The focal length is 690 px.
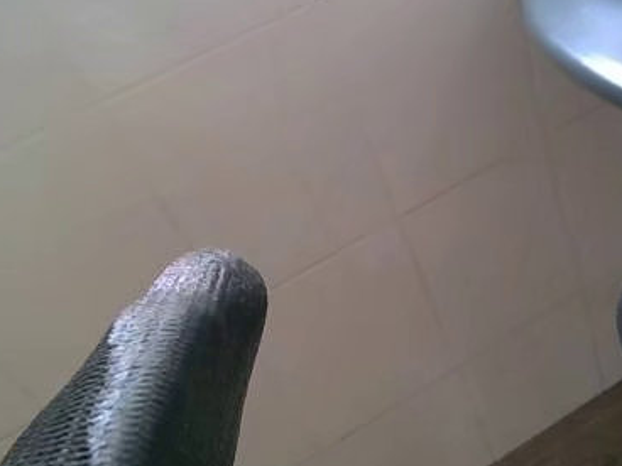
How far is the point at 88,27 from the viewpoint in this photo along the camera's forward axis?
0.545 metres

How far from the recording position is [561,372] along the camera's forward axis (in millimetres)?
959

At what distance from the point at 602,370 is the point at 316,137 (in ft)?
2.029

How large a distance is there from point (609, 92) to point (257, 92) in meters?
0.350

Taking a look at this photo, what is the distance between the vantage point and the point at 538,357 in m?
0.925

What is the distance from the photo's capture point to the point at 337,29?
61.3 cm

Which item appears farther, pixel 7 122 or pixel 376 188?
pixel 376 188

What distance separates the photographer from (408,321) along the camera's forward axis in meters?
0.821

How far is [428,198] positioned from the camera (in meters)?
0.746

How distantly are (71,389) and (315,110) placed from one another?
0.592 metres

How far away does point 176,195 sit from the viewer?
64.2cm

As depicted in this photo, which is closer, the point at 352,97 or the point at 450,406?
the point at 352,97

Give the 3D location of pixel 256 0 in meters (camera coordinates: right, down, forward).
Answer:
(-0.045, -0.194, 0.577)

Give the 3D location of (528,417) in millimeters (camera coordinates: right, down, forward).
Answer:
(321, 276, 989)

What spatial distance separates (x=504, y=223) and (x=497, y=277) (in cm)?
7.6

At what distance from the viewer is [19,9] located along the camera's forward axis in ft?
1.722

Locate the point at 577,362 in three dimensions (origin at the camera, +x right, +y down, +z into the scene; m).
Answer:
(0.386, 0.190, 0.959)

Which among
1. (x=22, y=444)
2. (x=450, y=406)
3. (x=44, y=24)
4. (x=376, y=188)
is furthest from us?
(x=450, y=406)

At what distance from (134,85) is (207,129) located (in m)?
0.072

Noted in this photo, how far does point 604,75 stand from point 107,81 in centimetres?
39.4

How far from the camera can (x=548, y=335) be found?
0.909 metres

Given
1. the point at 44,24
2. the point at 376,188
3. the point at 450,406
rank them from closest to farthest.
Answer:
1. the point at 44,24
2. the point at 376,188
3. the point at 450,406

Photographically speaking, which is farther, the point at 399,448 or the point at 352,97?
the point at 399,448
